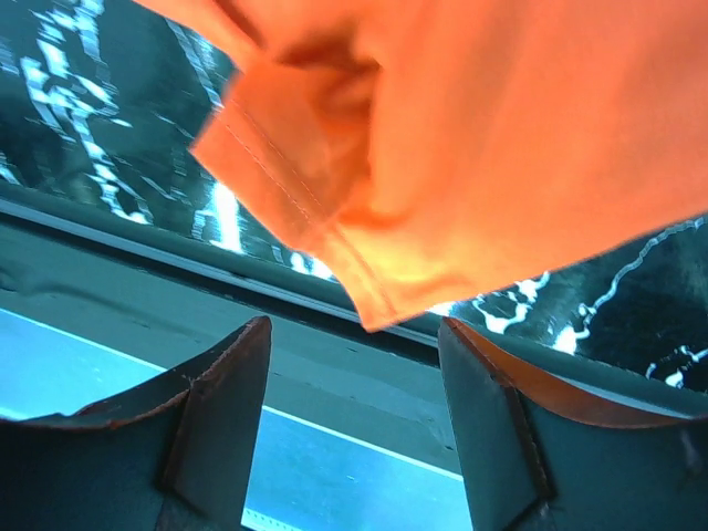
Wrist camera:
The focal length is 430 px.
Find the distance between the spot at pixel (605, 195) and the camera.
15.0 centimetres

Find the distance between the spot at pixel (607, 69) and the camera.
12.3 centimetres

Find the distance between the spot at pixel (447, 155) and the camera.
15.3 centimetres

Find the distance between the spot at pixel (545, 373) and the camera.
9.5 centimetres

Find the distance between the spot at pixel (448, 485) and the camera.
34.5 centimetres

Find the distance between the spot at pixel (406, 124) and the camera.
14.5 centimetres

